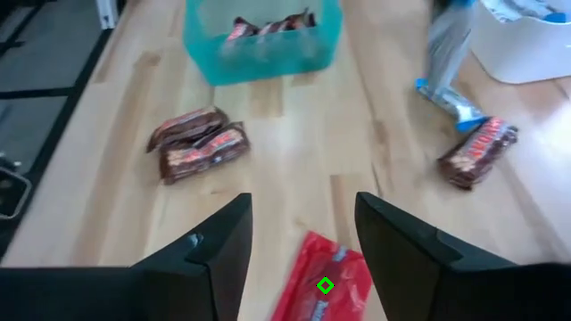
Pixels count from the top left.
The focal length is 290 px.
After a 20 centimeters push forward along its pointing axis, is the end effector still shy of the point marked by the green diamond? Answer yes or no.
no
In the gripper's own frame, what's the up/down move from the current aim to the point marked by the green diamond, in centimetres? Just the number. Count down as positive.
12.0
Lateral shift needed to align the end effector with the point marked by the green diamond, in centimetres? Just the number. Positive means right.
2.2
